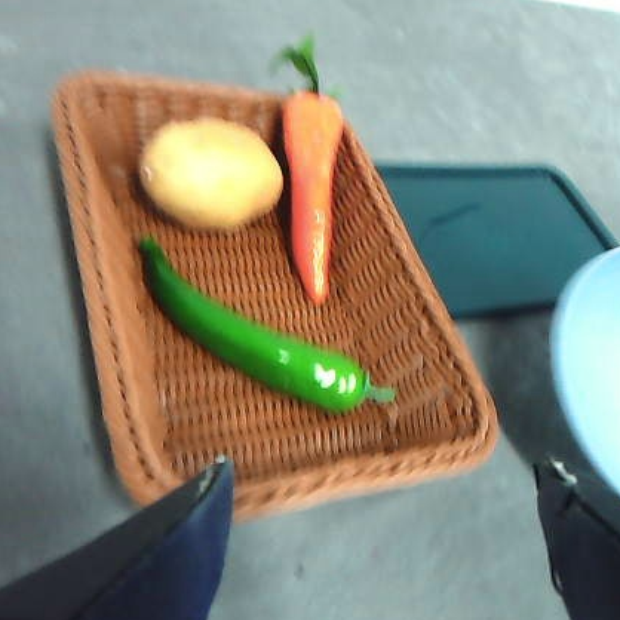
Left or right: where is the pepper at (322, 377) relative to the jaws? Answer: Left
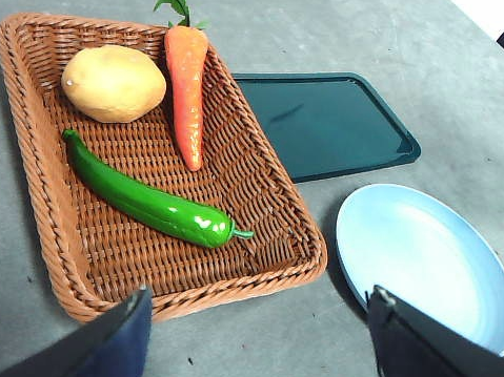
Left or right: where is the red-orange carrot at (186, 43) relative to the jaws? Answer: Left
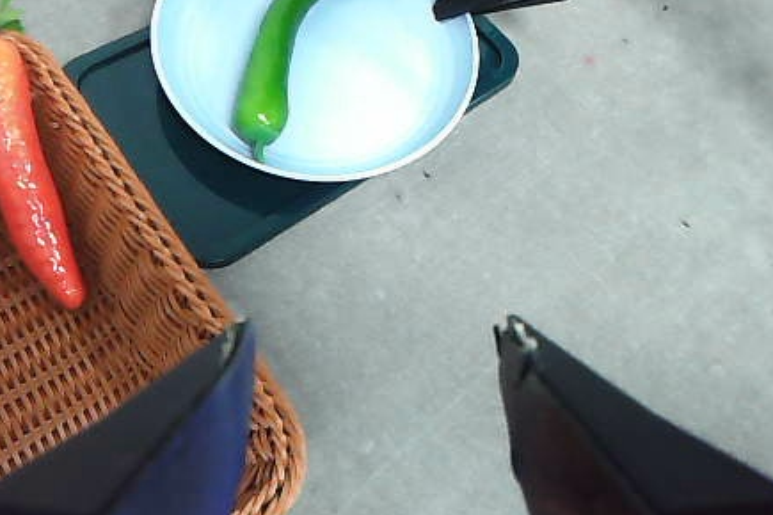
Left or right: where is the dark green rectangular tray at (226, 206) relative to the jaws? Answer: Left
